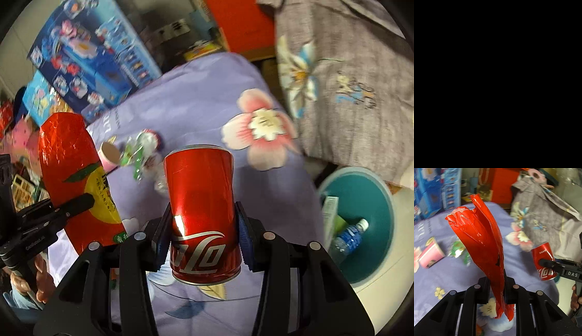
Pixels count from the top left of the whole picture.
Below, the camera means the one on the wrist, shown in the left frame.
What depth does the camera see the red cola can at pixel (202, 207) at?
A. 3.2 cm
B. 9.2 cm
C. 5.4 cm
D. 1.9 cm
B.
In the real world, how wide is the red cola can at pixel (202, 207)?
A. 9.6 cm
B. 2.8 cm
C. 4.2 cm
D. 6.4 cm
C.
